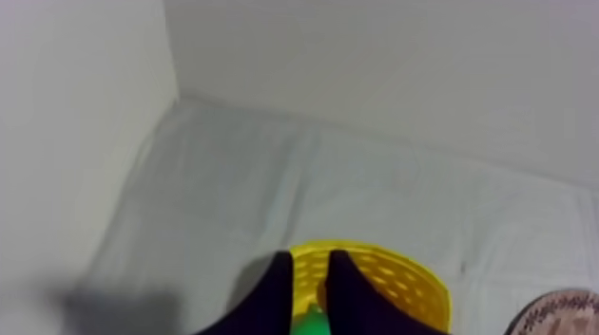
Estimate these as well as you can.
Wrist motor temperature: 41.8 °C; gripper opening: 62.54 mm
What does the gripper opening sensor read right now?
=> 62.54 mm
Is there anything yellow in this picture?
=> Yes, there is a round yellow container near the bottom.
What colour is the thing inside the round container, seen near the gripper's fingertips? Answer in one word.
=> Green
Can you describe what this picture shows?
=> A slightly blurry view past dark gripper fingers shows a yellow container with something green in it on a pale cloth-like surface, with a brownish patterned round object at the right edge and plain pale walls behind.
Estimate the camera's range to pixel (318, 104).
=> 62.3 centimeters
